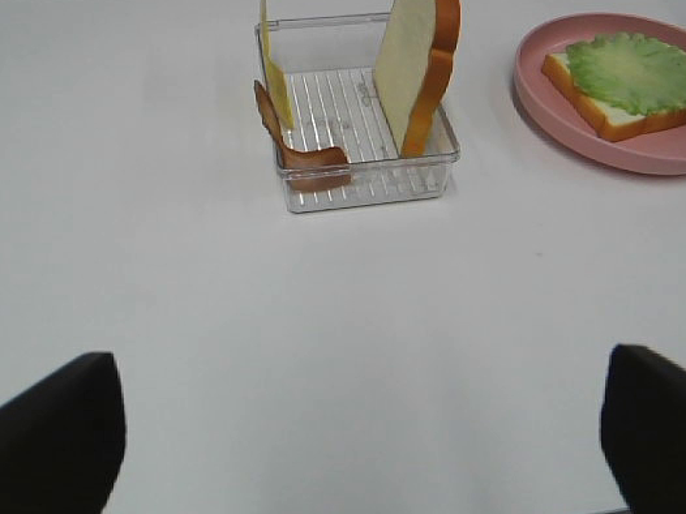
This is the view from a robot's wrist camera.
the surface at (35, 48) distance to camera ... 60 centimetres
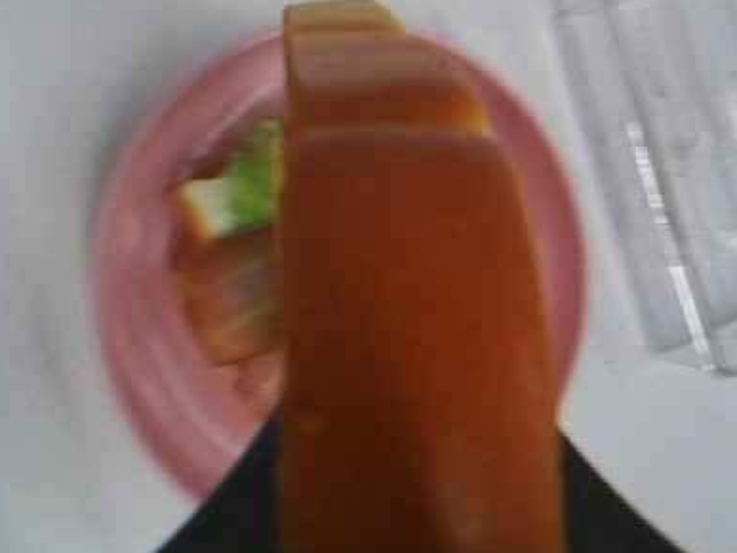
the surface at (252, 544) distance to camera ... 8 centimetres
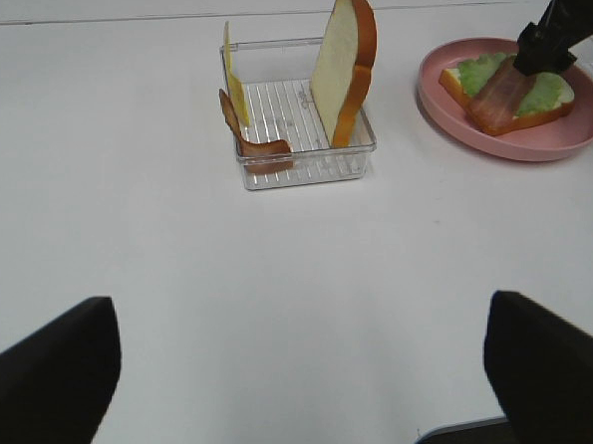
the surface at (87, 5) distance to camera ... 68 centimetres
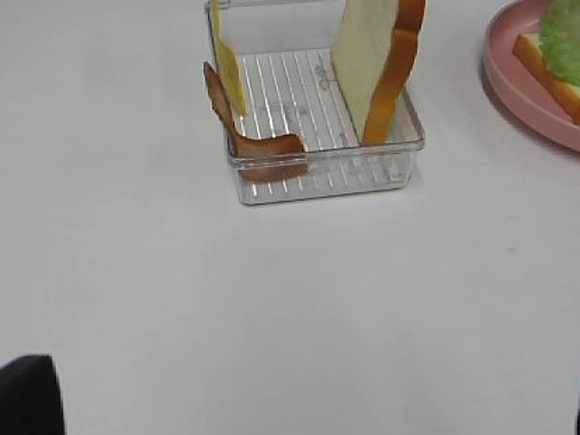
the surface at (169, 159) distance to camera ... 51 centimetres
